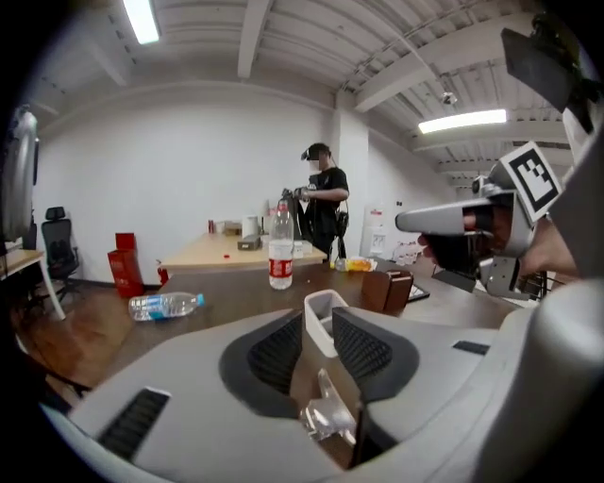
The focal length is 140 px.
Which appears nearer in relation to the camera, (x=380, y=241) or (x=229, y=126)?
(x=229, y=126)

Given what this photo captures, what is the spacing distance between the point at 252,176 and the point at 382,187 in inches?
83.51

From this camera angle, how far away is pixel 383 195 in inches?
92.11

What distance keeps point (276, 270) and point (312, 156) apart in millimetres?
1060

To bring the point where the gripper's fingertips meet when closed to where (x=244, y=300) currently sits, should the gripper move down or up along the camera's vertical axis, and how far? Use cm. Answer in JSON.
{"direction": "down", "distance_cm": 14.6}

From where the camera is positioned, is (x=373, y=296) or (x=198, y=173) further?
(x=198, y=173)

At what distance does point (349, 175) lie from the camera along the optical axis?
1.740 metres

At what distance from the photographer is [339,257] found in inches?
51.35

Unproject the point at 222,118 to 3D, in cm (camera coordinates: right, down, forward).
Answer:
(-93.0, -129.2, 112.5)

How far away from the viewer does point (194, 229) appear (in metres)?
1.286

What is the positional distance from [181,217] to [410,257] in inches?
159.92

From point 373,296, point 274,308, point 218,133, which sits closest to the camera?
point 274,308

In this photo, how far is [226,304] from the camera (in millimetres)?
375

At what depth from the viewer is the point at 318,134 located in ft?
5.390

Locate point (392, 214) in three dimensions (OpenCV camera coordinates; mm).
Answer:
(1625, -457, 2538)

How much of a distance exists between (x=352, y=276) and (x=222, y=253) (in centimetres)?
76.2

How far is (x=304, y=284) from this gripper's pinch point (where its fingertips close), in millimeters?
462

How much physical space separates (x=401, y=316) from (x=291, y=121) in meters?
2.066

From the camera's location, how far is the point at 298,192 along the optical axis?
97.9 cm

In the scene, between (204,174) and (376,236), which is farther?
(376,236)

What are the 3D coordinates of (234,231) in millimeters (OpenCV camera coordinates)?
(-726, -63, 1306)

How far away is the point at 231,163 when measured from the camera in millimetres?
1312

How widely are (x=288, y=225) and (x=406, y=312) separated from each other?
48.1cm

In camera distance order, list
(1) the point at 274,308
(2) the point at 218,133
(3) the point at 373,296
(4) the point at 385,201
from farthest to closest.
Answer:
(4) the point at 385,201 → (2) the point at 218,133 → (3) the point at 373,296 → (1) the point at 274,308

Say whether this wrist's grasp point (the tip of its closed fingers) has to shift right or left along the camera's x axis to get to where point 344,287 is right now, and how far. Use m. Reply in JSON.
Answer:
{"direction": "right", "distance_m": 0.136}

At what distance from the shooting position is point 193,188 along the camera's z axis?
1.193 metres

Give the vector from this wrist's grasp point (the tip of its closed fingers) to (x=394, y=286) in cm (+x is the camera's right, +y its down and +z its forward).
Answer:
(24.9, 9.1, 26.7)
